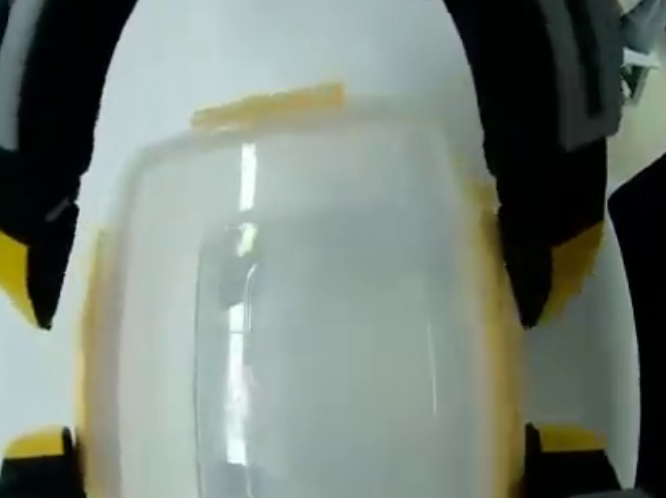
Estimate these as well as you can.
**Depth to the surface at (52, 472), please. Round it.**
5 centimeters

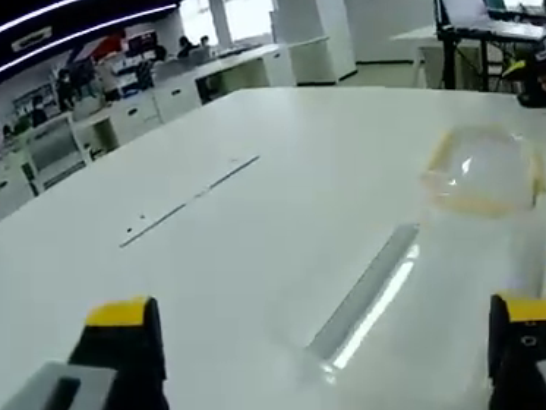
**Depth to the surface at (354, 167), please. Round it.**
43 centimeters

